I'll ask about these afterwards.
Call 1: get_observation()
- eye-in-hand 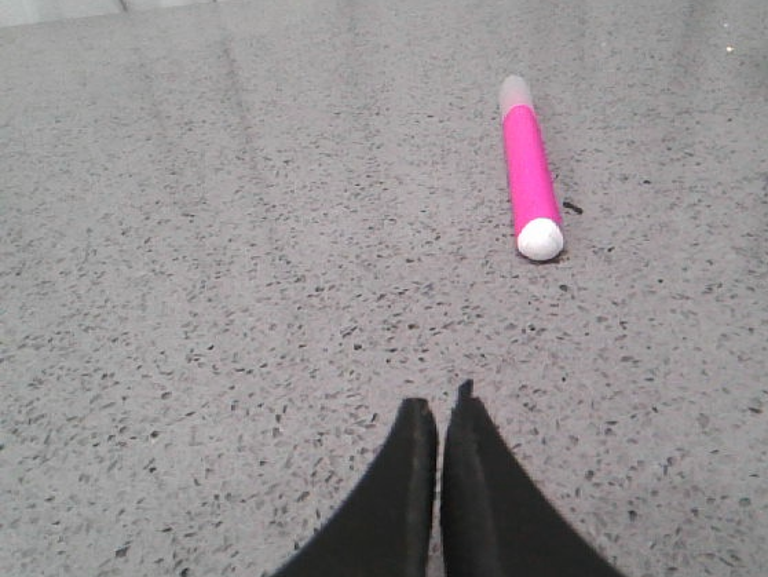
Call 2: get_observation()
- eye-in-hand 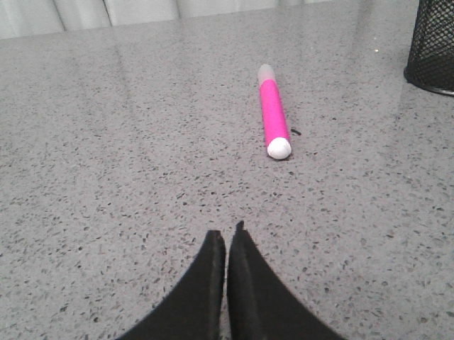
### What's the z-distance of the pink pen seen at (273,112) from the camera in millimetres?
258

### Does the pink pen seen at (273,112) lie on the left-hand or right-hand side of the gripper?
right

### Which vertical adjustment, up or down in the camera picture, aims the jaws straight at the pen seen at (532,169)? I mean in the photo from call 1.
up

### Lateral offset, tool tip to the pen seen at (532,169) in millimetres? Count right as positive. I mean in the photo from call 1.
37

